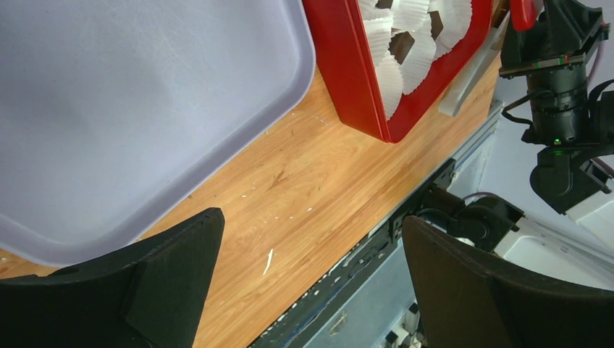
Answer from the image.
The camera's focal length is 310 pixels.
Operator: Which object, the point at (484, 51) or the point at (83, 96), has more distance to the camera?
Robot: The point at (484, 51).
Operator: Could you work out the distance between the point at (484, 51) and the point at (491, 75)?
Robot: 0.156 m.
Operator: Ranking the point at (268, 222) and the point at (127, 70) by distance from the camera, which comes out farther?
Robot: The point at (268, 222).
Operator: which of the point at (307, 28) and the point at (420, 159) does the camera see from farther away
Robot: The point at (420, 159).
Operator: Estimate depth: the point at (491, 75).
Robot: 0.566 m.
